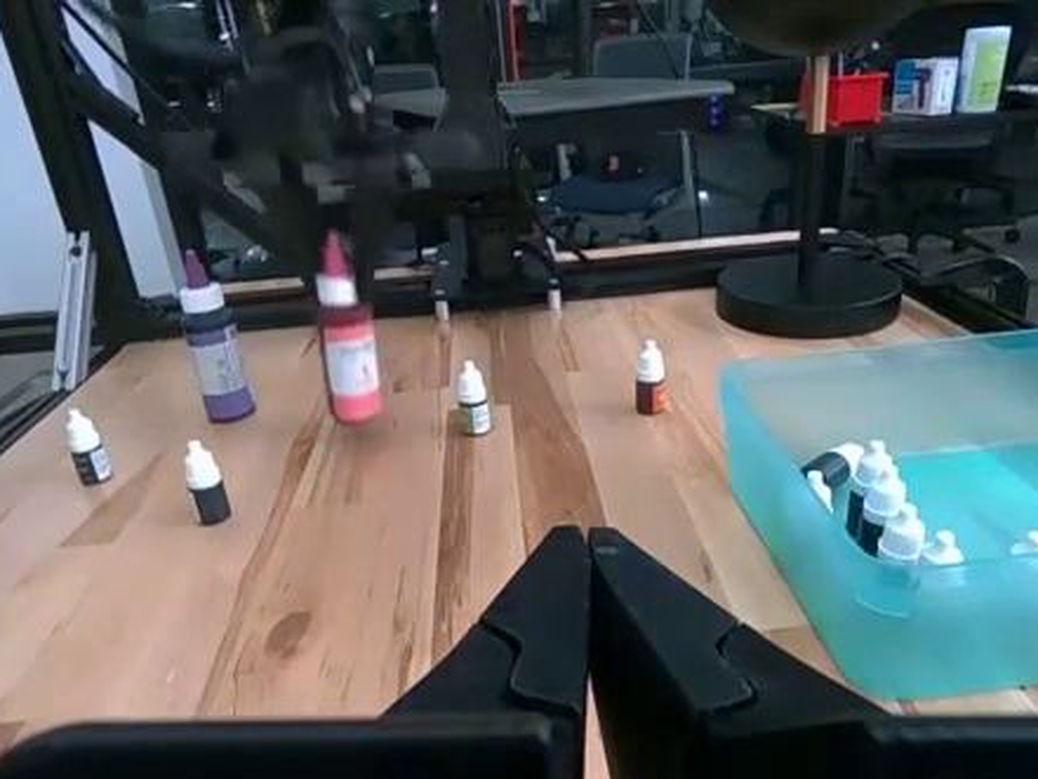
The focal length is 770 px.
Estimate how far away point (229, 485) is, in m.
0.476
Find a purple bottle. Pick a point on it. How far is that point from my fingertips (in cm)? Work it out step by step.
Where the fingertips would meet: pixel (591, 557), depth ≈ 10.9 cm
Purple bottle: pixel (205, 314), depth ≈ 52.6 cm
Ahead = object depth - fingertip depth = 52.6 - 10.9 = 41.7 cm
Right of the fingertips ≈ -22.5 cm
Down from the fingertips ≈ -9.6 cm
Total distance = √(ahead² + right² + down²) = √(41.7² + (-22.5)² + (-9.6)²) = 48.3 cm
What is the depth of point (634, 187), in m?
3.307
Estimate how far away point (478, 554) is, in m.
0.388
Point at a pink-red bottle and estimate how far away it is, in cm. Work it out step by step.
Position in the image: (347, 321)
Edge pixels: (333, 233), (359, 422)
Size in pixels = √((359 - 333)² + (422 - 233)²) = 191 px
Physical size ≈ 12.0 cm
Depth = focal length × physical size / size in pixels = 770 × 12.0 / 191 = 48.4 cm
